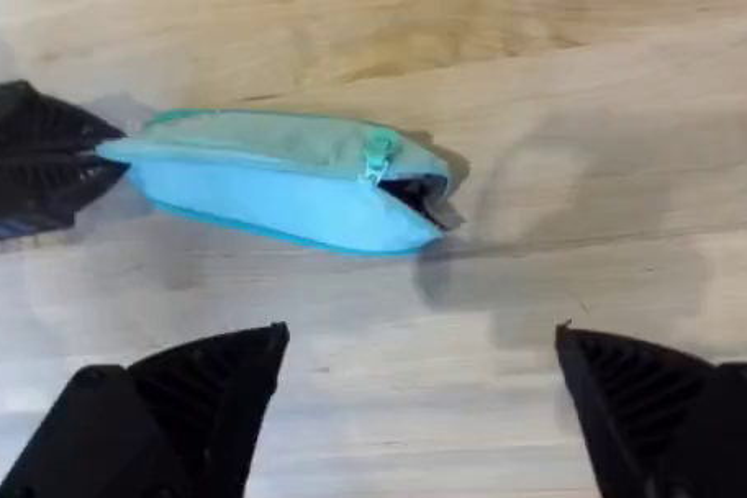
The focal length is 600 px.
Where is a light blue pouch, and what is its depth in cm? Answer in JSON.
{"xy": [318, 181], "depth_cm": 35.5}
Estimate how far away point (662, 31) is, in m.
0.400
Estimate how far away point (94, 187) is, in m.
0.393
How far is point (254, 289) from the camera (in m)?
0.471
